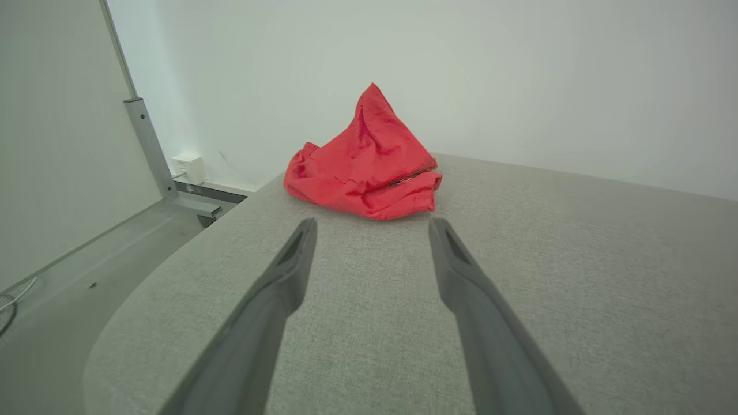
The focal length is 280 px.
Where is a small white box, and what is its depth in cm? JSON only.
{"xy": [188, 163], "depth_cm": 88.3}
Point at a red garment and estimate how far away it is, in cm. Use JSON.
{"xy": [342, 176], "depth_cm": 34.5}
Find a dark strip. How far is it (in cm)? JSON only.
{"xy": [193, 189], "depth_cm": 95.0}
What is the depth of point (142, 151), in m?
0.774
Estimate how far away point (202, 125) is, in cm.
84.8
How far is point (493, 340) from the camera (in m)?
0.063
